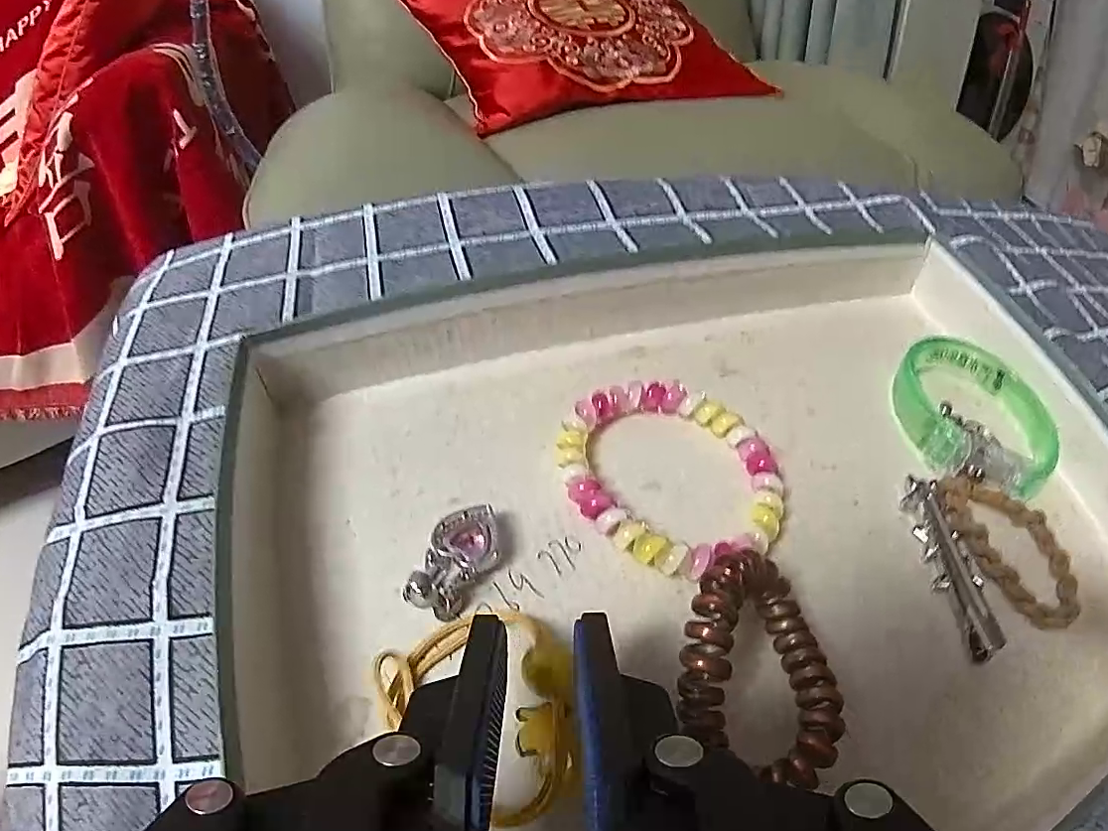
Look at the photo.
[INFO] the silver hair clip at (462, 551) est. width: 16 mm
[INFO] camera depth of the red cushion at (555, 36): 623 mm
